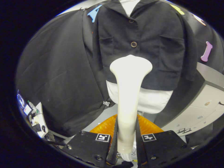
Q: Depth estimate for the spot at <95, 76>, please. I need it in metres. A rough figure will do.
A: 1.16 m
Q: From the camera's point of view, which is nearer: the pale mannequin torso at <153, 100> or the spot at <81, 57>?
A: the pale mannequin torso at <153, 100>
Q: distance the pale mannequin torso at <153, 100> and the spot at <95, 76>
I need it in metres. A rough figure will do.
A: 1.01 m
